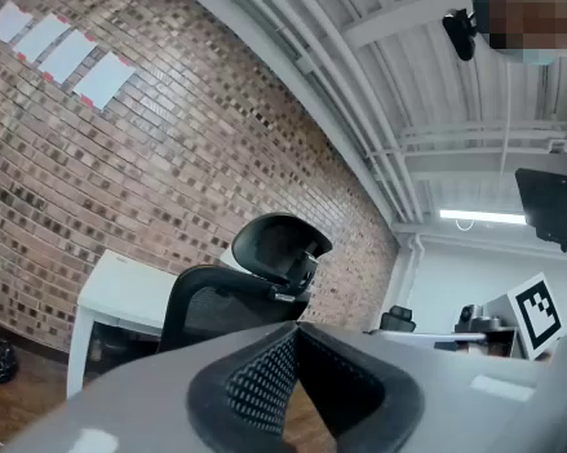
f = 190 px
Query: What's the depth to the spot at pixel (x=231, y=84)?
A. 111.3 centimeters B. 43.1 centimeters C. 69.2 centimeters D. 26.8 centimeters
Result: A. 111.3 centimeters
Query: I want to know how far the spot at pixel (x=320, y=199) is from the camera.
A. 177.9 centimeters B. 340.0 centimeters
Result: A. 177.9 centimeters
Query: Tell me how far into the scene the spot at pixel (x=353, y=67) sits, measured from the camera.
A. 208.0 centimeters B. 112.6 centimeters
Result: B. 112.6 centimeters
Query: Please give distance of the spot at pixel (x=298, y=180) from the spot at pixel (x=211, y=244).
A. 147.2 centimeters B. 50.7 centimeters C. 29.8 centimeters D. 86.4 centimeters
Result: D. 86.4 centimeters
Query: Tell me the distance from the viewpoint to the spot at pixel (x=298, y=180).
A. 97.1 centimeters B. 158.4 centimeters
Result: B. 158.4 centimeters
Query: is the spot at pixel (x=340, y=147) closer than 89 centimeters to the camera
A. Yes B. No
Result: B. No
